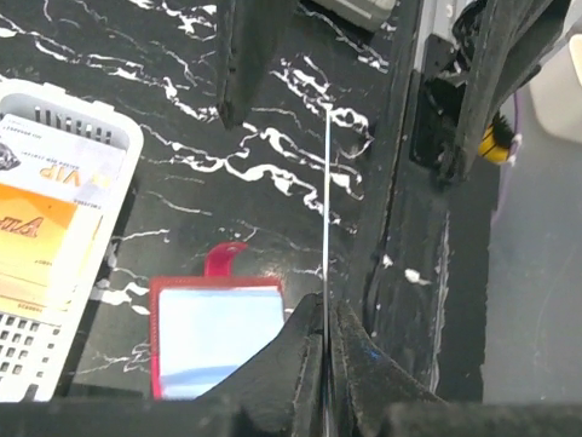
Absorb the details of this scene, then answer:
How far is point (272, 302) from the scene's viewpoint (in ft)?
1.366

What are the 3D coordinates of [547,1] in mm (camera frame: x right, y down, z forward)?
(82, -69, 162)

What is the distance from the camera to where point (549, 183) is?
61.7cm

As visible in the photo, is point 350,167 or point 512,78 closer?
point 512,78

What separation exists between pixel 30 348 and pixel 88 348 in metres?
0.036

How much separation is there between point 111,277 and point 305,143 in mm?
220

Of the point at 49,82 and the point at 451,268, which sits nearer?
the point at 49,82

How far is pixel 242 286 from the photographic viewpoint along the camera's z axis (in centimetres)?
41.7

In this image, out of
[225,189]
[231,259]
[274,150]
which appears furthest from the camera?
[274,150]

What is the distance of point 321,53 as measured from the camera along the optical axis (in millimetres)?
572

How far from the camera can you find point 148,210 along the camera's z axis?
16.85 inches

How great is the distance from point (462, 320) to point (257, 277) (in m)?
0.207

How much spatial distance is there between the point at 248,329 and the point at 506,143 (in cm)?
38.7

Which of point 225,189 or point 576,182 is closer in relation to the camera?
point 225,189

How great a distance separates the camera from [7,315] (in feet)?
1.167

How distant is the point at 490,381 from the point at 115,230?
0.355m

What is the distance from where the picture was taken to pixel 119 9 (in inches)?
19.75

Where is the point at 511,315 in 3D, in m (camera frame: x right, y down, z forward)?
(0.224, 0.098, 0.510)

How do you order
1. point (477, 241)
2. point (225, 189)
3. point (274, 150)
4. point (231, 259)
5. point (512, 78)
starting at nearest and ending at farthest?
1. point (512, 78)
2. point (231, 259)
3. point (225, 189)
4. point (274, 150)
5. point (477, 241)

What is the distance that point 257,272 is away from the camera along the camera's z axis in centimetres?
43.6

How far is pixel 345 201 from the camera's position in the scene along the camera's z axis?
0.499 m

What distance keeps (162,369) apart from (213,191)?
0.511 ft

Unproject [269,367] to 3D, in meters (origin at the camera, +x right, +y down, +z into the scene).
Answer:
(-0.004, 0.026, 0.090)
